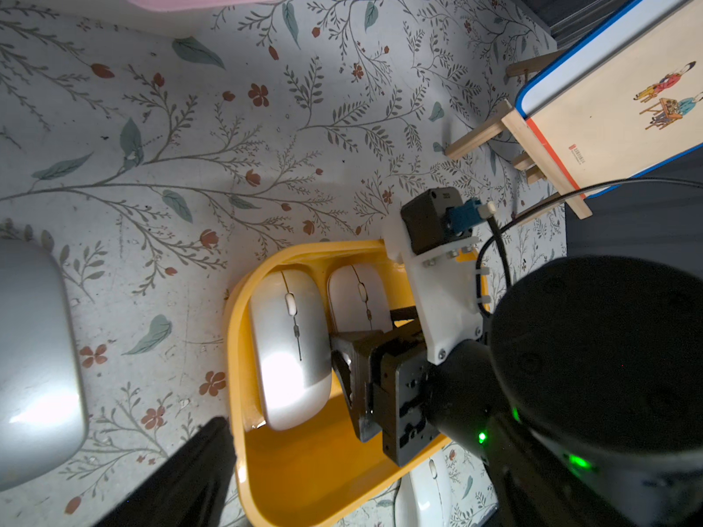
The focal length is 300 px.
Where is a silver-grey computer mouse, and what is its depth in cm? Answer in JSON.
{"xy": [11, 407], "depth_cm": 13.4}
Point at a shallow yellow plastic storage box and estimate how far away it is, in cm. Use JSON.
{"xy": [309, 473], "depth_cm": 20.9}
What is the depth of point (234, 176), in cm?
21.2
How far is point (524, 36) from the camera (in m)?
0.485
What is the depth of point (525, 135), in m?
0.302
